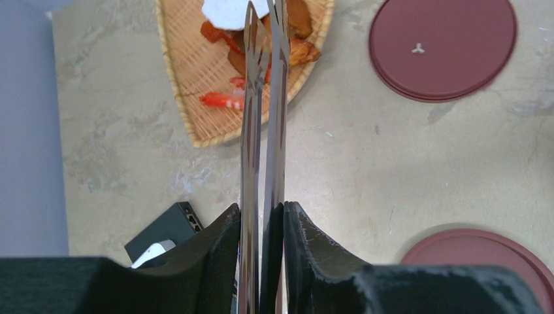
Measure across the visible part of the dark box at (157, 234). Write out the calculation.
Physical size ≈ 10.6 cm
Edges: (126, 253), (194, 213)
Apparent size = √((194 − 126)² + (253 − 213)²) = 79 px
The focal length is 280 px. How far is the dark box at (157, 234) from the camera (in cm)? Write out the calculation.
Distance from the camera = focal length × physical size / apparent size = 280 × 10.6 / 79 = 37.6 cm
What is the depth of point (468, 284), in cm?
3.3
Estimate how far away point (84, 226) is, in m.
0.426
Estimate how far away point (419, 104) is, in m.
0.308
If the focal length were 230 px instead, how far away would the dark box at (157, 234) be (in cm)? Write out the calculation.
Distance from the camera = focal length × physical size / apparent size = 230 × 10.6 / 79 = 30.9 cm
